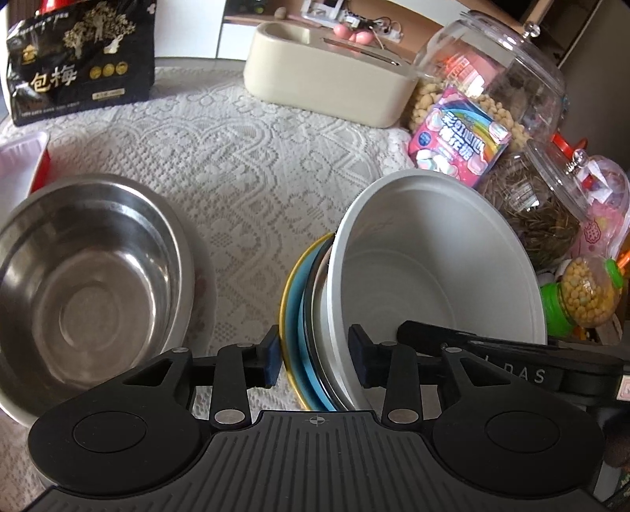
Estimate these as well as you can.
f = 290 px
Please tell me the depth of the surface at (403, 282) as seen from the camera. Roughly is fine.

0.17 m

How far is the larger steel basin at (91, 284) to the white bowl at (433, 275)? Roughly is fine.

0.25 m

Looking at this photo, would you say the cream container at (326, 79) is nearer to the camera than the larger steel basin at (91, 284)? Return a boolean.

false

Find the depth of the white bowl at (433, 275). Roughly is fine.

0.18 m

